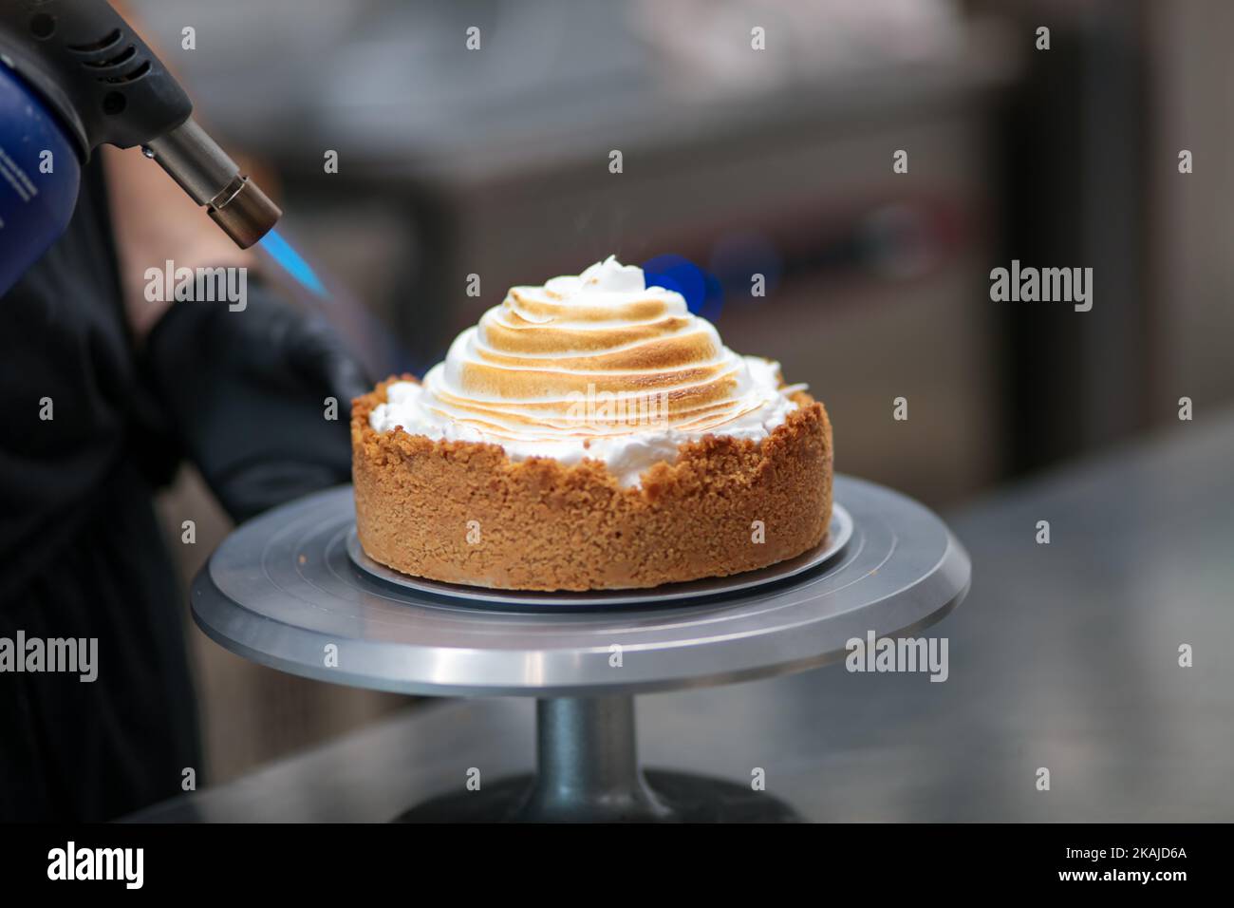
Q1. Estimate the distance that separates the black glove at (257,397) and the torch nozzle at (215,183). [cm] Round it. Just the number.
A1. 23

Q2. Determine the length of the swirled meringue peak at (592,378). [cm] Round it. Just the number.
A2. 17

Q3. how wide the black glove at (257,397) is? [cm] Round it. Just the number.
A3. 9

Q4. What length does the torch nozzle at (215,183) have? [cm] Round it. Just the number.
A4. 6

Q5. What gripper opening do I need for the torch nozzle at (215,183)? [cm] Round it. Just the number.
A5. 2

